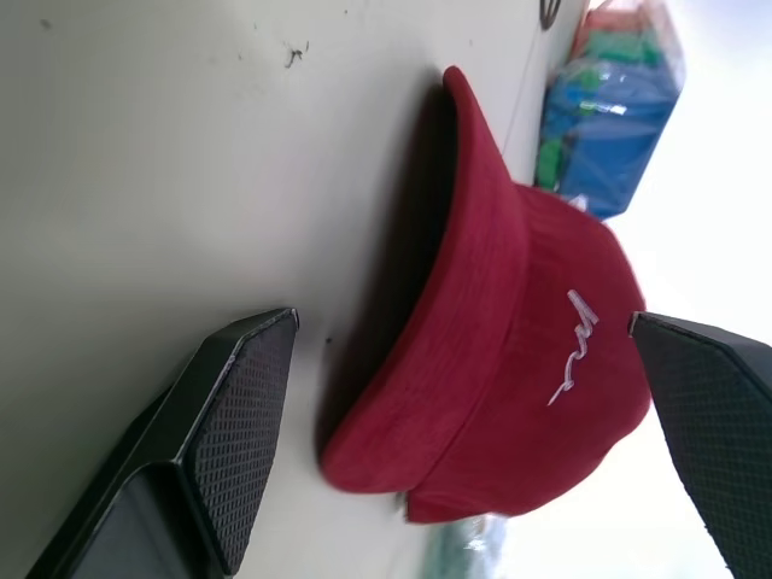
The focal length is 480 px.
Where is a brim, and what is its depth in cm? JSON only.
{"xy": [370, 457], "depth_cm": 13.1}
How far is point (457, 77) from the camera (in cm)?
12.0
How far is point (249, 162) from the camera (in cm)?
8.3
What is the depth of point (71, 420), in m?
0.066
